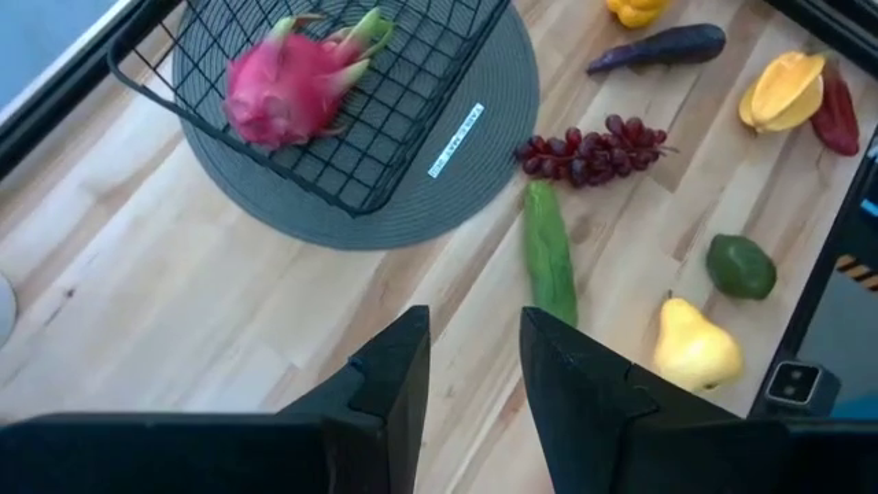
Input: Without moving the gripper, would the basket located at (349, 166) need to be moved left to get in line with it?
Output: no
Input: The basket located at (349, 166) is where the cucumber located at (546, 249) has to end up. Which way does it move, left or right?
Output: left
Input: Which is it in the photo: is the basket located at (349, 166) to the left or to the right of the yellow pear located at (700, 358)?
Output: left
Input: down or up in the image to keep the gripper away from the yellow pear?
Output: up
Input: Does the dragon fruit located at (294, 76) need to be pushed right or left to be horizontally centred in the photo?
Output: right
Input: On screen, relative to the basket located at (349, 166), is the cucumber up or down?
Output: down
